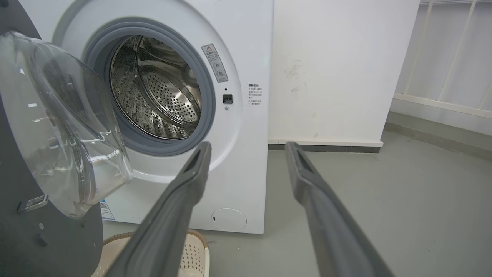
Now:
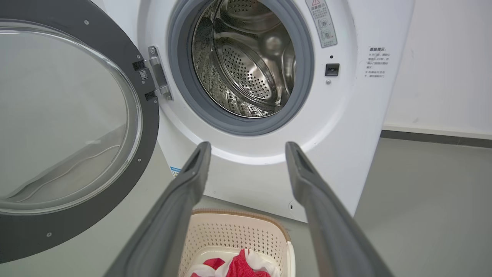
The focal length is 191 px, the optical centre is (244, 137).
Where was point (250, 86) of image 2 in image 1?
[177, 110]
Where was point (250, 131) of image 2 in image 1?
[169, 151]
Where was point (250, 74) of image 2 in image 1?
[176, 99]
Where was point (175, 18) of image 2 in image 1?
[90, 50]
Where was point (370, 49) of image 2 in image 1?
[249, 85]
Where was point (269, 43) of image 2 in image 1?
[191, 73]
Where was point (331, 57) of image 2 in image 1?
[225, 89]
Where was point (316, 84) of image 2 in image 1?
[218, 110]
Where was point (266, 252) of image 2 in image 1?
[191, 266]
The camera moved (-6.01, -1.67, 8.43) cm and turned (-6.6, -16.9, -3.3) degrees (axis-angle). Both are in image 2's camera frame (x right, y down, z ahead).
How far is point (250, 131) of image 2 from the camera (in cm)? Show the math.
Same point in image 1: (169, 151)
Lens distortion: small
With the camera's turn undone = (169, 151) rotated by (6.6, 16.9, 3.3) degrees = (229, 126)
Shift in x = 229 - 250 = -21 px
Pixels from centre = 229 - 244 = -15 px
Depth = (focal length * move right - pixels from centre * move ahead) / shift = (191 * (-6.01) - (-15) * 8.43) / (-21) = (-1147.91 - (-126.45)) / (-21) = -1021.46 / (-21) = 48.6 cm
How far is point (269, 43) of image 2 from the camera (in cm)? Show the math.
Same point in image 1: (191, 73)
Lens distortion: small
With the camera's turn undone = (191, 73) rotated by (6.6, 16.9, 3.3) degrees = (252, 49)
Shift in x = 252 - 269 = -17 px
Pixels from centre = 252 - 244 = 8 px
Depth = (focal length * move right - pixels from centre * move ahead) / shift = (191 * (-6.01) - 8 * 8.43) / (-17) = (-1147.91 - 67.44) / (-17) = -1215.35 / (-17) = 71.5 cm
